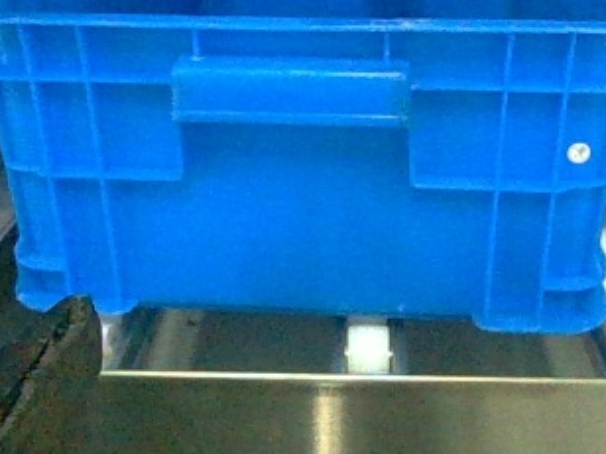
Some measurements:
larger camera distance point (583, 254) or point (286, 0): point (286, 0)
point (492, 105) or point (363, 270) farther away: point (363, 270)
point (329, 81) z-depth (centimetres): 32.8
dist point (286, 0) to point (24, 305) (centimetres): 40.6
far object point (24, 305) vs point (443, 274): point (24, 305)
